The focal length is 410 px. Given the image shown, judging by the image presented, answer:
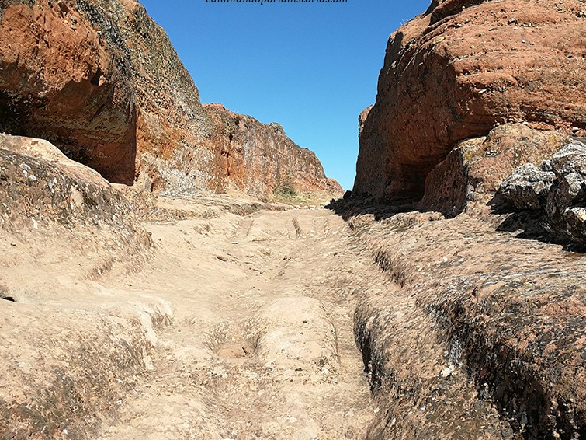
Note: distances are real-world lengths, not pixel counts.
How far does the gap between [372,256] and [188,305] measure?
396cm

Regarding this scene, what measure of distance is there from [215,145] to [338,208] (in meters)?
11.2

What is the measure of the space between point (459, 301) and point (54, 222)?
5720 millimetres

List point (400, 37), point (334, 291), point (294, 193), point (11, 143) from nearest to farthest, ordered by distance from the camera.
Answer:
point (334, 291), point (11, 143), point (400, 37), point (294, 193)

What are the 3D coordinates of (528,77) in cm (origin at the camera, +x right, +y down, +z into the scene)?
(516, -311, 887)

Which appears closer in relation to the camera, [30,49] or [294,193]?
[30,49]

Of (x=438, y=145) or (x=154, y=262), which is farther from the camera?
(x=438, y=145)

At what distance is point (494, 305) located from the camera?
3684 mm

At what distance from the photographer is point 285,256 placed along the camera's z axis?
11.5m

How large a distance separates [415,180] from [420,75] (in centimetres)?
393

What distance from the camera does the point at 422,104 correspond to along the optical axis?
35.9ft

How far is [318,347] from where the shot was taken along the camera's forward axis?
5.16 metres

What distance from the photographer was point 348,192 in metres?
23.9

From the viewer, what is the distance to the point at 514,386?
9.58 ft

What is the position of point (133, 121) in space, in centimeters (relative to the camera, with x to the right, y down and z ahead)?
(-603, -372, 1577)

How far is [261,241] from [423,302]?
341 inches

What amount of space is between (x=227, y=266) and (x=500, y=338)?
724 cm

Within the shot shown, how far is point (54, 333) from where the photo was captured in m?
3.70

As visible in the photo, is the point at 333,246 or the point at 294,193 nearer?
the point at 333,246

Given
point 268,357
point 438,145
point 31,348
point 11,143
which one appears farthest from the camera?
point 438,145

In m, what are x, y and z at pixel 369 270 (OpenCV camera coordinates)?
(1.48, 0.97, 7.93)

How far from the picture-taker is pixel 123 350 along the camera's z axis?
170 inches

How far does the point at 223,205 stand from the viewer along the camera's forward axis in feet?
61.0
